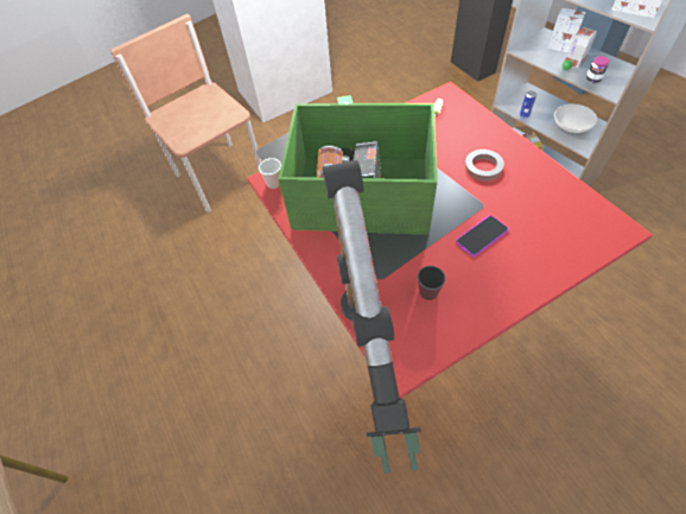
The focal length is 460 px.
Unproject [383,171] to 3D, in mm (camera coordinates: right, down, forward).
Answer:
(128, -273, 1458)

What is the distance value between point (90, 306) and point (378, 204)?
5.809 feet

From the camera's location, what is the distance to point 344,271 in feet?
3.31

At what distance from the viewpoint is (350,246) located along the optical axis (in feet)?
2.96

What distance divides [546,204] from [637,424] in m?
1.09

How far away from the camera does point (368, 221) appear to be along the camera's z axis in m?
1.29

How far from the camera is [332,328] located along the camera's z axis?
2152mm

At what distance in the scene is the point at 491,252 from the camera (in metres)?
1.28

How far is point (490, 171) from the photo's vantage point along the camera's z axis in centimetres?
140.6

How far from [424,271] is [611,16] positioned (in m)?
1.35

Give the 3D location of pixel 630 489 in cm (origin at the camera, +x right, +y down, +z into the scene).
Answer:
(102.2, 82.4, 175.6)

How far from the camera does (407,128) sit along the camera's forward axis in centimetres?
137.3

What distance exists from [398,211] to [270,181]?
428mm

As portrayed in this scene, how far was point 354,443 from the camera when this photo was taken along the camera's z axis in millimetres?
1880

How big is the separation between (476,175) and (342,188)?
658 millimetres

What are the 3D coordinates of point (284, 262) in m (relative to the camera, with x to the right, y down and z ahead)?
(-0.304, 0.027, 2.363)

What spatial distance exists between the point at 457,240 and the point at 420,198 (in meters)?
0.19

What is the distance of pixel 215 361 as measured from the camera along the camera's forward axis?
2093 millimetres
